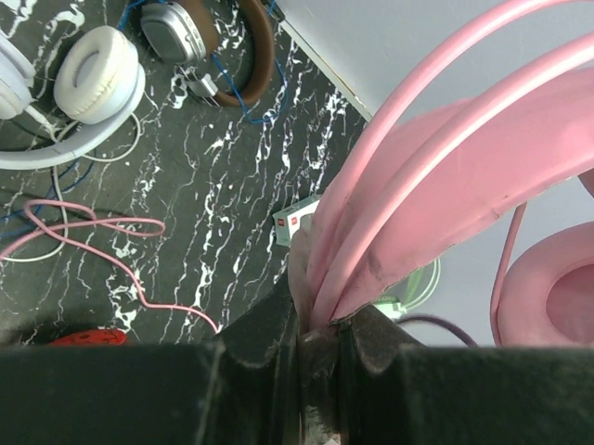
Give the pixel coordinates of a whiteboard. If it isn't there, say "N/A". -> N/A
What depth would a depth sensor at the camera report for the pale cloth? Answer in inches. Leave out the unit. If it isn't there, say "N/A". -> N/A
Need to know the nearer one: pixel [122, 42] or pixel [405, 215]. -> pixel [405, 215]
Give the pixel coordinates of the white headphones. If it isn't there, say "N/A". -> [79, 83]
